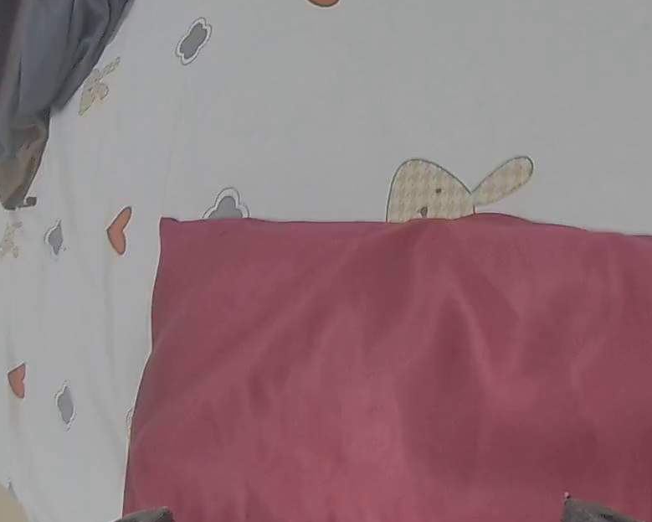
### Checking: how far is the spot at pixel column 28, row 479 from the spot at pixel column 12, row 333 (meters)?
roughly 0.190 m

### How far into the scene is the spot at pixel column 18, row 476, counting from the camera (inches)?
Close to 18.4 in.

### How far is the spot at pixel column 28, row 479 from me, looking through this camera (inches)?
Its depth is about 17.7 in.

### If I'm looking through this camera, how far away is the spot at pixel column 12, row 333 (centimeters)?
That's 51.1 cm.

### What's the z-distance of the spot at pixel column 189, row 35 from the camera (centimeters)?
The camera is 38.8 cm from the spot at pixel column 189, row 35.

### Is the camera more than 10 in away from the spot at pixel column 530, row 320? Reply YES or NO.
NO.

